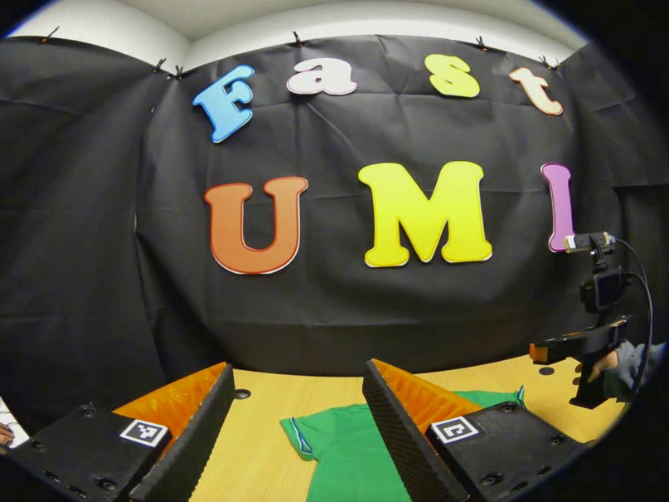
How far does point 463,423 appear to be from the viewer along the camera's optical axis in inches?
2.60

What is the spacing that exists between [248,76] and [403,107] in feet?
1.966

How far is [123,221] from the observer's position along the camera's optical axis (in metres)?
0.620

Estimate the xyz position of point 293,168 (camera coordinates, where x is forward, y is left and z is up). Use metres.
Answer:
(0.721, 0.111, 0.268)

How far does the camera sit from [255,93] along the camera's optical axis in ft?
2.508

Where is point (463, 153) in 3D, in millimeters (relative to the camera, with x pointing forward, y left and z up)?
(645, -375, 310)

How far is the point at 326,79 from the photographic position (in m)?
0.743

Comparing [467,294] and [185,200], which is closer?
[467,294]

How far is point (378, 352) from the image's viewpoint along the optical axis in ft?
2.098

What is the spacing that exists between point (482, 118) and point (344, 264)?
2.203ft

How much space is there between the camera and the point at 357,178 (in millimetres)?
686

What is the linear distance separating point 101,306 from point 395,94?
1.151 metres

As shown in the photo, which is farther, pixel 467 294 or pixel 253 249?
pixel 253 249

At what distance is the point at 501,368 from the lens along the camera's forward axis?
565 mm

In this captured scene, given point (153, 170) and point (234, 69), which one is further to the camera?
point (234, 69)

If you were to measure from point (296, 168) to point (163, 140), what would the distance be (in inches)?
20.70

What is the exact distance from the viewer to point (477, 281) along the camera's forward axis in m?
0.619

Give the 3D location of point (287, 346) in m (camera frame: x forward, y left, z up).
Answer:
(0.663, 0.122, -0.292)

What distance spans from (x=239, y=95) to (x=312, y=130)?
364mm

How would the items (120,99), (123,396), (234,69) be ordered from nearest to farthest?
(123,396)
(120,99)
(234,69)

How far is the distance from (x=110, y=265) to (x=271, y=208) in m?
0.519

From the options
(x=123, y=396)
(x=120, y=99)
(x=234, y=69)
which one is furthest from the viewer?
(x=234, y=69)

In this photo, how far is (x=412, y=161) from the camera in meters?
0.671
